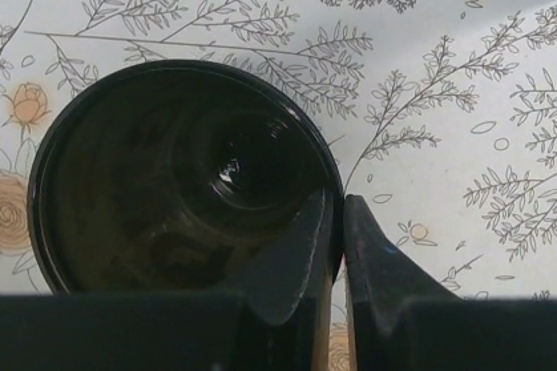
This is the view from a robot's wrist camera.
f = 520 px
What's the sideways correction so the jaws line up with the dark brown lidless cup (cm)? The lateral shift required before the jaws line up with the dark brown lidless cup is 6.2 centimeters to the left.
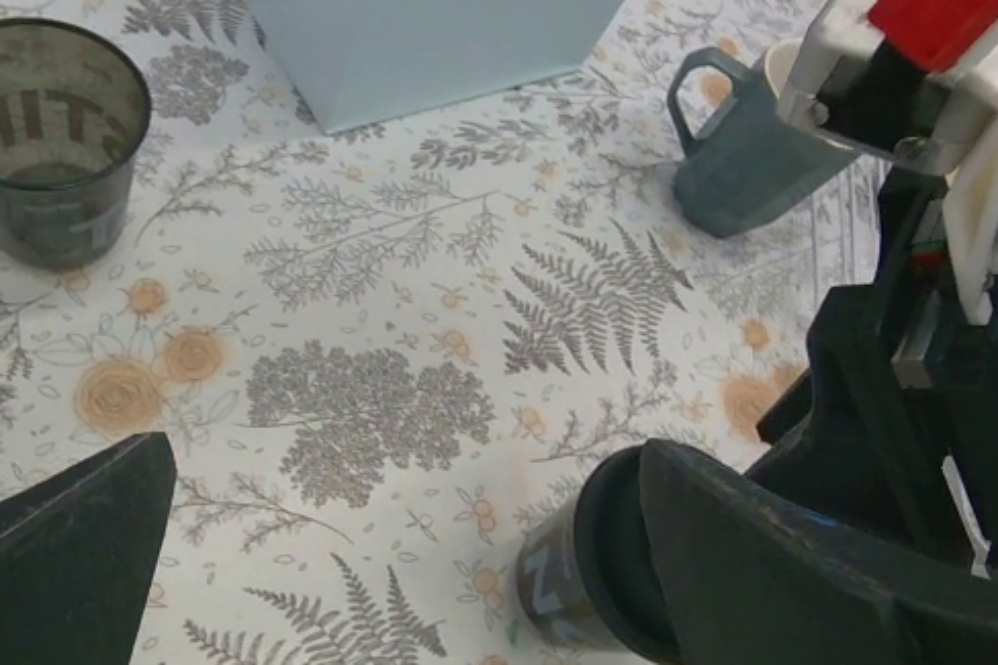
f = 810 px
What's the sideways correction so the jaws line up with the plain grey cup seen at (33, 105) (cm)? The lateral shift required before the jaws line up with the plain grey cup seen at (33, 105) is 17.8 centimeters to the left.
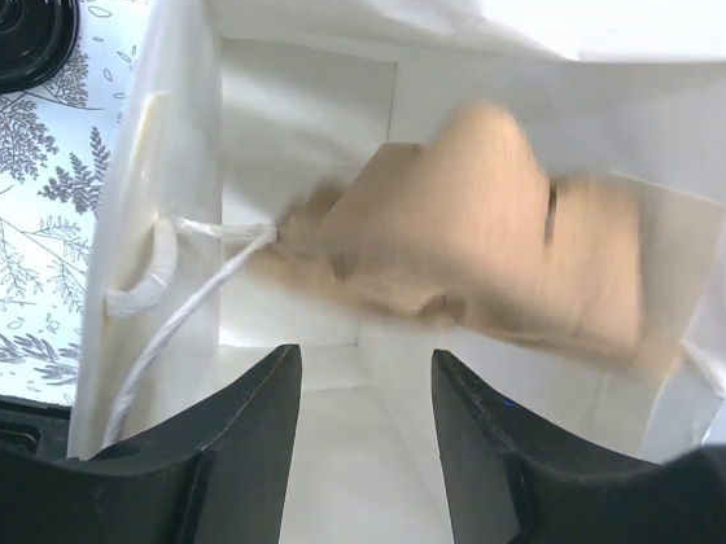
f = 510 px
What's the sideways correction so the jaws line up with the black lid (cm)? The lateral shift required before the jaws line up with the black lid is 17.4 centimeters to the left.
